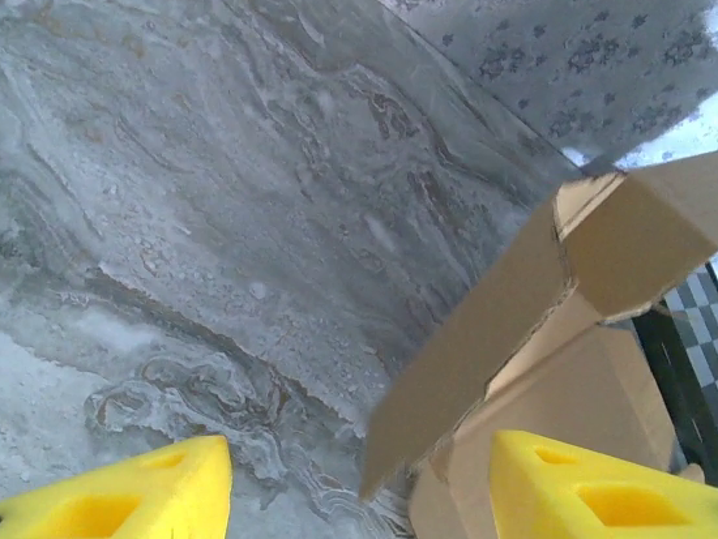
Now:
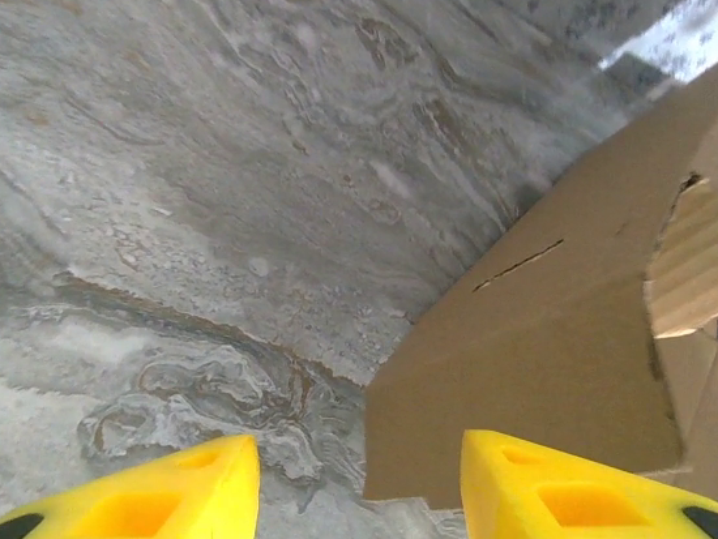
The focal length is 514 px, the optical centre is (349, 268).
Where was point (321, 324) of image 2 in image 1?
[303, 348]
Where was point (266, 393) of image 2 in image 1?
[248, 400]
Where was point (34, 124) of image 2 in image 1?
[90, 141]
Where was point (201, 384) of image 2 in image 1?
[194, 382]
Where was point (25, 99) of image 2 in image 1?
[86, 120]
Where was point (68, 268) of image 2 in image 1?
[99, 264]
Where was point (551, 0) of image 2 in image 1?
[539, 102]
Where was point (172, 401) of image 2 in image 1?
[168, 392]
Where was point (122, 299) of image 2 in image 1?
[139, 298]
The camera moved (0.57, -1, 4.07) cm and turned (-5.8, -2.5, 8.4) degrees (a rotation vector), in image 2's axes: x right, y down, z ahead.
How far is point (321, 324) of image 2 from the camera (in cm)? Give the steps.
Match in image 1: (303, 348)
Lens distortion: small
Without the rotation = (303, 348) rotated by (5.8, 2.5, -8.4) degrees = (334, 300)
Shift in y = 300 - 324 = -24 px
Pixels from centre = 300 - 268 = 32 px
Depth = (focal length * move down - pixels from centre * move ahead) / shift = (514 * (-1) - 32 * 4.07) / (-24) = (-514 - 130.24) / (-24) = -644.24 / (-24) = 26.8 cm
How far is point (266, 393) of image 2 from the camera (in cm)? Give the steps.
Match in image 1: (248, 400)
Lens distortion: small
Without the rotation = (248, 400) rotated by (5.8, 2.5, -8.4) degrees = (289, 356)
Shift in y = 356 - 393 = -37 px
Pixels from centre = 356 - 268 = 88 px
Depth = (focal length * move down - pixels from centre * move ahead) / shift = (514 * (-1) - 88 * 4.07) / (-37) = (-514 - 358.16) / (-37) = -872.16 / (-37) = 23.6 cm
